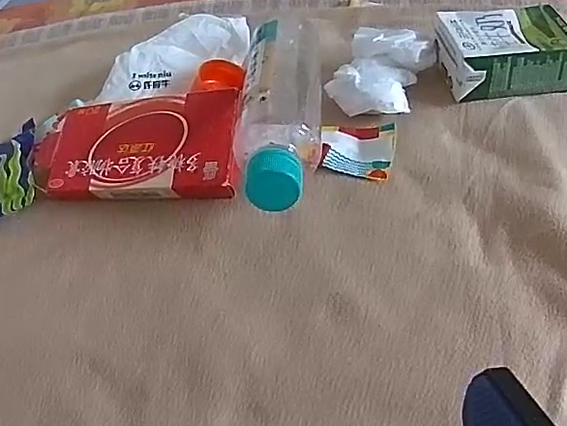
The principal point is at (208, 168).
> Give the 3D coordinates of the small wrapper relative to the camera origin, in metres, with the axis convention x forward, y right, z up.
(0.394, 0.095, 0.029)
